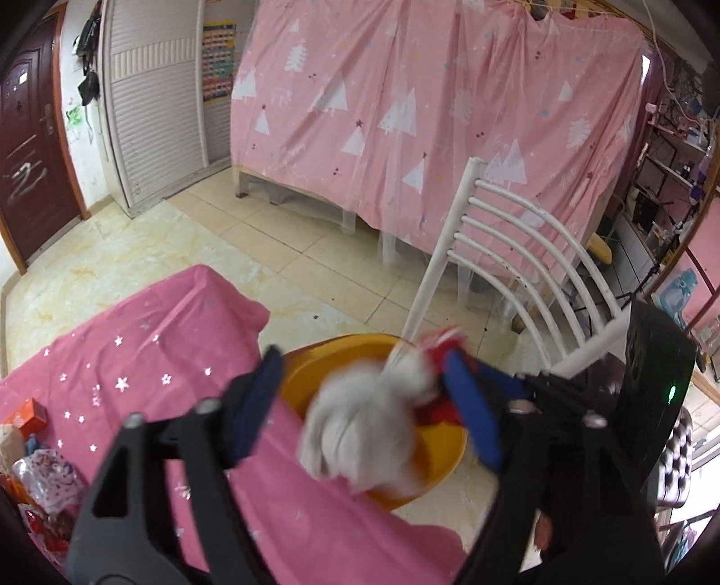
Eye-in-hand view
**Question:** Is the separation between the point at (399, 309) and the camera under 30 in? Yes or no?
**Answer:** no

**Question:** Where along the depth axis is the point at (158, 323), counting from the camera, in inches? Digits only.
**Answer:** 8.6

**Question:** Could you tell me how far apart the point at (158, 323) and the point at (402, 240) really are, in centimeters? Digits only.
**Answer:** 117.1

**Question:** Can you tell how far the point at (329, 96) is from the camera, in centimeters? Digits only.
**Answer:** 111.5

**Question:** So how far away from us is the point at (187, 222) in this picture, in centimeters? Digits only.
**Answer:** 151.9

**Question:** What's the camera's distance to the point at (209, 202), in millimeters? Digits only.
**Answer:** 1704

